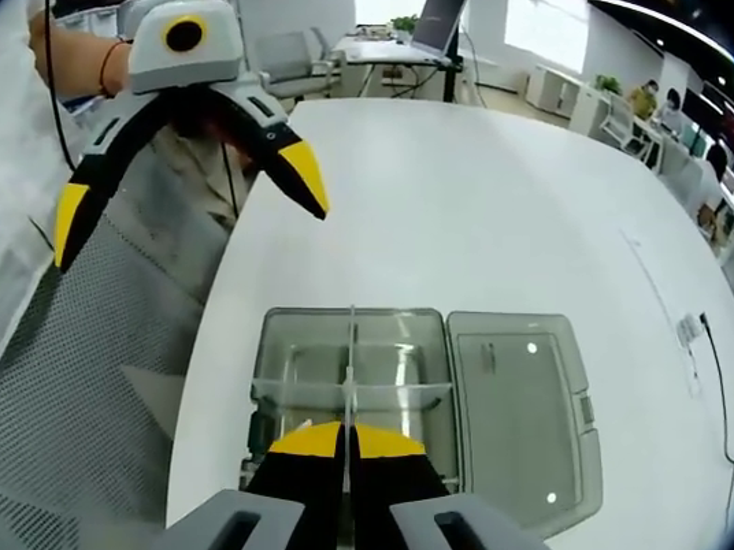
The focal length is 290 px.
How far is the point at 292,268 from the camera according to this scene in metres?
0.269

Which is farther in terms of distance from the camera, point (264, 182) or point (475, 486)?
point (264, 182)

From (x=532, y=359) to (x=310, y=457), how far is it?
0.583ft

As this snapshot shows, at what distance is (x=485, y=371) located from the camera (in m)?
0.177

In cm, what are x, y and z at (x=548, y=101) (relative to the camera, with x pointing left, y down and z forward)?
(-282.8, -270.8, 322.2)

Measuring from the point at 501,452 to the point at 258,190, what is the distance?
38.6 cm

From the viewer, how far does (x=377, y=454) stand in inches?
3.09

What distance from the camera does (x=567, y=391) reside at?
0.547ft

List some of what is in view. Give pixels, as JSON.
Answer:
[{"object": "thin clear divider", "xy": [349, 357]}, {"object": "grey mesh chair", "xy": [88, 398]}, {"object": "open clear plastic box", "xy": [321, 372]}]

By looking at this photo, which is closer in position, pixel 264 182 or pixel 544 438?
pixel 544 438

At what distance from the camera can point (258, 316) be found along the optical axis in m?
0.234

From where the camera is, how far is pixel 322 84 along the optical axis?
2058 mm

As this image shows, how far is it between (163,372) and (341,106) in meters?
0.621

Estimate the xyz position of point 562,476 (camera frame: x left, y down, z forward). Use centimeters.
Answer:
(-13.8, 13.3, 12.7)

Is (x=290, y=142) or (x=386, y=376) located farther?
(x=386, y=376)

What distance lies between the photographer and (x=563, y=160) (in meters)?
0.470

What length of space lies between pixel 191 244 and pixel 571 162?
2.275 ft

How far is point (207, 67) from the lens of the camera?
132 mm
